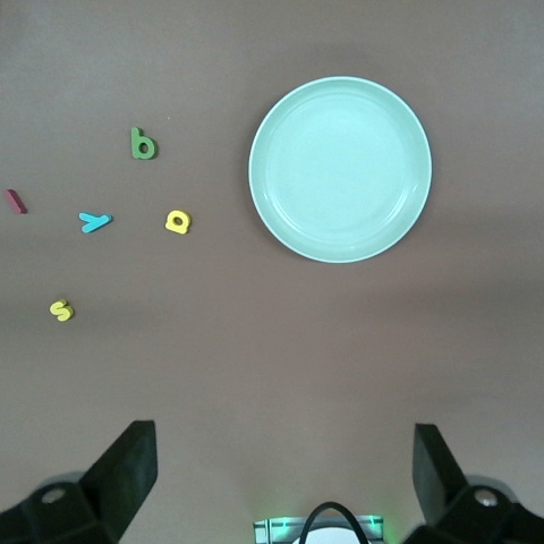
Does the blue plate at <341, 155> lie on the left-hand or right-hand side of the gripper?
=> right
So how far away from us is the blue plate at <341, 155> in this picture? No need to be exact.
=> around 49cm
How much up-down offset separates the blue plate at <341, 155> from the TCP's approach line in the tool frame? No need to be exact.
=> up by 15cm
